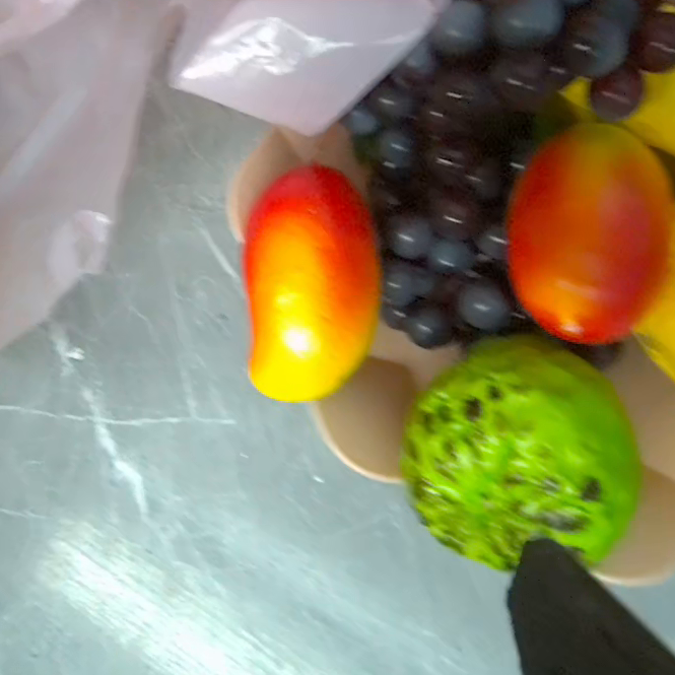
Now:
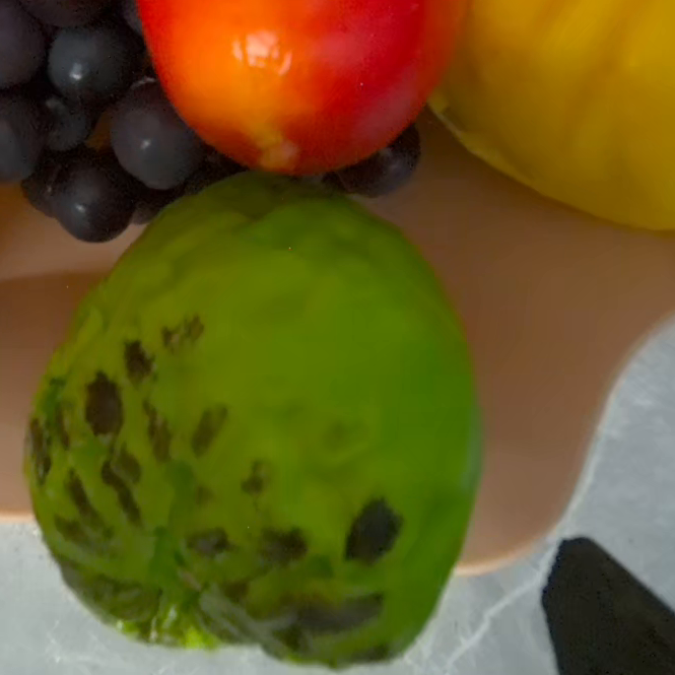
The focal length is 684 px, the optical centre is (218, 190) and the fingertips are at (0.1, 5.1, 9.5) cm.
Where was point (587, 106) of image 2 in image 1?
out of view
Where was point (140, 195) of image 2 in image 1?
[463, 330]
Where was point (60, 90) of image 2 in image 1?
[428, 266]
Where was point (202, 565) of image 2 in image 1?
[506, 487]
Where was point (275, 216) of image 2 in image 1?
[556, 355]
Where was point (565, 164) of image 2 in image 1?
out of view
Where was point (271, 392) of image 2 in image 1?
[553, 423]
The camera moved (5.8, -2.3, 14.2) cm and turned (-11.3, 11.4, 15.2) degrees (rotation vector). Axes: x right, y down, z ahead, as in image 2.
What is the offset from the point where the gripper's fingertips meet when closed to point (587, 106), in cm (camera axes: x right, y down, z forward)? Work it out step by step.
In image 1: out of view, so can't triangulate
Depth ≈ 10.1 cm
Right of the camera = (x − centre x) × depth ÷ focal length = (587 − 218) × 10.1 ÷ 684 = 5.4 cm
Down from the camera = (y − centre y) × depth ÷ focal length = (106 − 190) × 10.1 ÷ 684 = -1.2 cm
Offset = (right, down, depth) − fingertips = (5.4, -1.2, 10.1) − (0.1, 5.1, 9.5) = (5.3, -6.3, 0.6) cm
If I closed now, would that point be between the fingertips? no
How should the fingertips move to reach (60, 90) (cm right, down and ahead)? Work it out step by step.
In image 1: (428, 266)
Lens distortion: small
Corrected for the turn = (428, 266) rotated by (11.3, -11.4, -15.2) degrees = (282, 93)
Disparity in x = 282 − 60 = 222 px
Pixels from centre = 282 − 218 = 64 px
Depth = (focal length × move right − pixels from centre × move ahead) ÷ disparity = (684 × 5.8 − 64 × 14.2) ÷ 222 = (3967.2 − 908.8) ÷ 222 = 3058.4 ÷ 222 = 13.8 cm
Right of the camera = (x − centre x) × depth ÷ focal length = (60 − 218) × 13.8 ÷ 684 = -3.2 cm
Down from the camera = (y − centre y) × depth ÷ focal length = (90 − 190) × 13.8 ÷ 684 = -2.0 cm
Offset = (right, down, depth) − fingertips = (-3.2, -2.0, 13.8) − (0.1, 5.1, 9.5) = (-3.3, -7.1, 4.3) cm
If I closed now, would that point be between the fingertips? no
